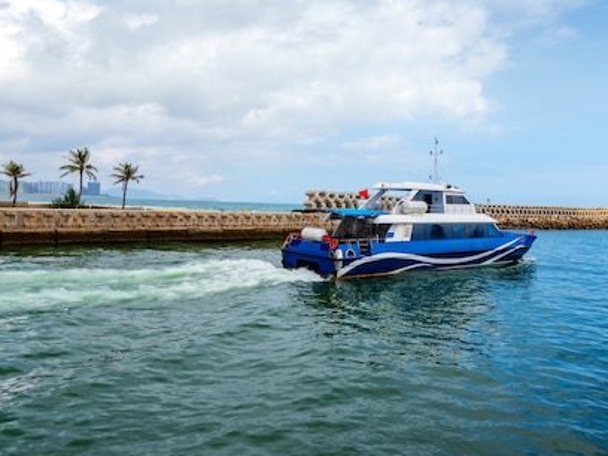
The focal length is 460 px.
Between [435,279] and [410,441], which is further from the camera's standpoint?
[435,279]

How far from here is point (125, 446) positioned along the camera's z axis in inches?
271

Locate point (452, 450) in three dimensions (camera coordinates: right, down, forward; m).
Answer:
(2.27, 3.38, 6.94)

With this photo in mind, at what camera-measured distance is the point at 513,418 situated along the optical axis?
8015 mm

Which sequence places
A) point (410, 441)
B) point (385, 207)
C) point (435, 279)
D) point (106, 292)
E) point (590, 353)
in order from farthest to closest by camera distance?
point (385, 207) → point (435, 279) → point (106, 292) → point (590, 353) → point (410, 441)

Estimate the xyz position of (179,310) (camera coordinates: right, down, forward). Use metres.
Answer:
(-3.88, 2.59, 14.80)

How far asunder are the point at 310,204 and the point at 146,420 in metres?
43.0

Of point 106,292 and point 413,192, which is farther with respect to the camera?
point 413,192

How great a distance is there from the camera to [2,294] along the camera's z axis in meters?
15.8

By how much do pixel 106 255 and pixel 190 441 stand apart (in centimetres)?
2228

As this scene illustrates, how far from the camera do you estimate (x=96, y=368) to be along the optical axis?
32.5ft

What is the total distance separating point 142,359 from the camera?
10.4 m

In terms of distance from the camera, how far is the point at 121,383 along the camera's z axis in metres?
9.16

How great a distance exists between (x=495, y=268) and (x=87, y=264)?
72.1ft

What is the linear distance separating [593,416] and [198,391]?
729cm

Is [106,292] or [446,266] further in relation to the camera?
[446,266]

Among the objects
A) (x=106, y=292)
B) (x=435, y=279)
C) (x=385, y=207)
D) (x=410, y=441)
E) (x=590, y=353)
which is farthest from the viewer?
(x=385, y=207)

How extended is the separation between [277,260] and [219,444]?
69.1 feet

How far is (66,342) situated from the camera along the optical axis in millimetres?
11552

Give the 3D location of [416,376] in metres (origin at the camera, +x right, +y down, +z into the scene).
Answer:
(2.48, 3.24, 9.96)

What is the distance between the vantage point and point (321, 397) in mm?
8826

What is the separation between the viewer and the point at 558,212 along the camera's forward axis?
7649cm

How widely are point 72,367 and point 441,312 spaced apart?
37.2 feet
